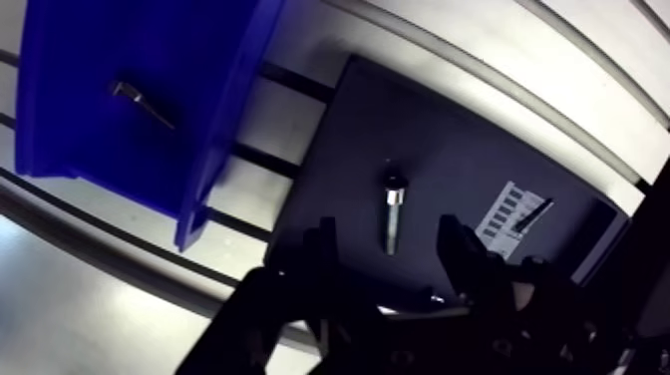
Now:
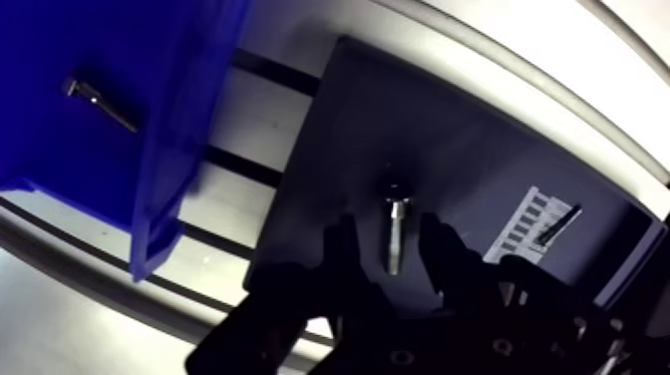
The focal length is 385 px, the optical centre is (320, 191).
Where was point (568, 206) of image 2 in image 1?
[541, 199]
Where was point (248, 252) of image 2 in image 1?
[266, 235]
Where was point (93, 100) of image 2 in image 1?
[136, 99]
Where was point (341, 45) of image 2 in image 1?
[353, 63]
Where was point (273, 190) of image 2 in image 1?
[290, 181]
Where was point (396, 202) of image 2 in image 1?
[393, 191]
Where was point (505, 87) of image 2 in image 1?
[487, 97]
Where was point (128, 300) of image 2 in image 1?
[152, 280]
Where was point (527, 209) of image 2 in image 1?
[505, 201]
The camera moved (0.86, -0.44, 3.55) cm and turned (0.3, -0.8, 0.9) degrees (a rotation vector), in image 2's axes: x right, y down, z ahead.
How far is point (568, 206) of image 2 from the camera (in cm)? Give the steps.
In image 1: (541, 199)
Lens distortion: too large to triangulate
Estimated depth ≈ 17.6 cm
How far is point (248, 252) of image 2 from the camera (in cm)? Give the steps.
In image 1: (266, 235)
Lens distortion: small
Without the rotation = (266, 235) rotated by (-0.3, 0.8, -0.9) degrees = (272, 238)
Parallax in x = 272 - 248 = 24 px
Pixels from centre = 272 - 320 = -48 px
Depth = (focal length · move right - pixels from centre · move ahead) / parallax = (385 · 0.86 - (-48) · 3.55) / 24 = (331.1 - (-170.4)) / 24 = 501.5 / 24 = 20.9 cm
